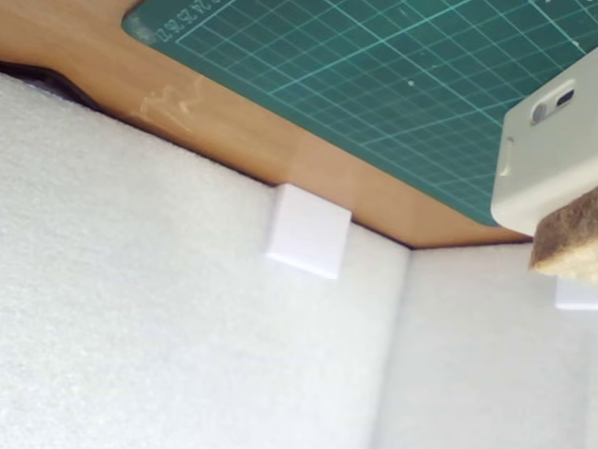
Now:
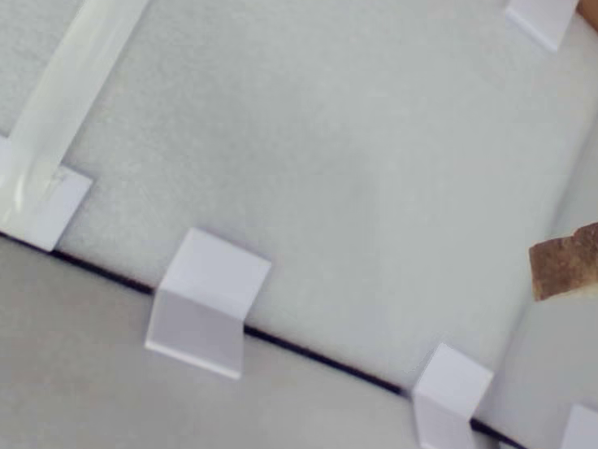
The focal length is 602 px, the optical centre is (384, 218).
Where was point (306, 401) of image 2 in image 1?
out of view
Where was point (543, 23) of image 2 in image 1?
[315, 251]
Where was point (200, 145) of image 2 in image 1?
out of view
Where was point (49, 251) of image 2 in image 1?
out of view
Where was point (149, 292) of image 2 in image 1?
out of view
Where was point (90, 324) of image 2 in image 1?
out of view
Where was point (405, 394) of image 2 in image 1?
out of view
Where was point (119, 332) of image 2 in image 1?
out of view
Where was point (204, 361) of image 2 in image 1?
out of view
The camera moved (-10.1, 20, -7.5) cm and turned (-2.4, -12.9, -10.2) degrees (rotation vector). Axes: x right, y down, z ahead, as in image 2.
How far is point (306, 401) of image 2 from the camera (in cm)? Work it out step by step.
Match in image 1: out of view, so can't triangulate
Depth by eye ≈ 46.9 cm
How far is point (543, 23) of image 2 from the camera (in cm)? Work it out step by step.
Match in image 1: (315, 251)
Lens distortion: small
Corrected for the turn = (315, 251) rotated by (2.4, 12.9, 10.2) degrees = (448, 225)
Disparity in y = 225 − 23 = 202 px
Pixels from centre = 225 − 218 = 7 px
Depth = (focal length × move down − pixels from centre × move ahead) ÷ disparity = (602 × 20 − 7 × (-7.5)) ÷ 202 = (12040 − (-52.5)) ÷ 202 = 12092.5 ÷ 202 = 59.9 cm
